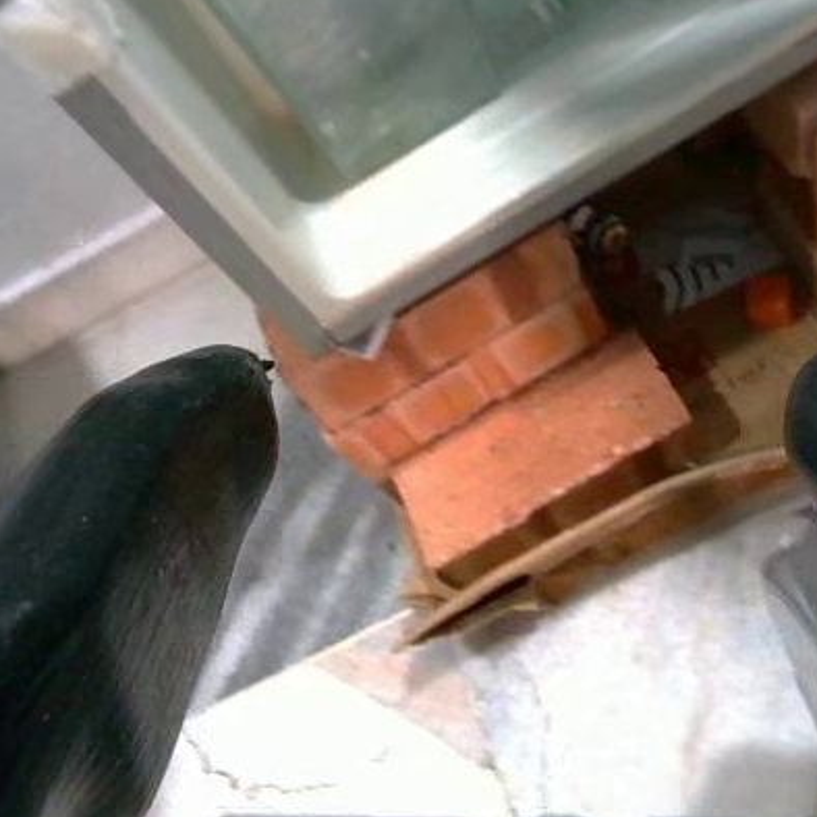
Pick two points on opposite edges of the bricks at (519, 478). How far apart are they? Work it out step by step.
Real size ≈ 19.9 cm
Endpoints: (413, 541), (674, 388)
Apparent size = √((674 - 413)² + (541 - 388)²) = 303 px
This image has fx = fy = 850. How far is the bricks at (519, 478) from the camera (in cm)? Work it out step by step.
Distance from the camera = focal length × real size / apparent size = 850 × 19.9 / 303 = 55.8 cm
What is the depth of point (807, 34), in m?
0.455
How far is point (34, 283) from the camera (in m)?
0.883
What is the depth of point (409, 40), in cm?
46.7
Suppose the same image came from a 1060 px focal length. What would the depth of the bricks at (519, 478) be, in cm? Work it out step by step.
Distance from the camera = focal length × real size / apparent size = 1060 × 19.9 / 303 = 69.6 cm
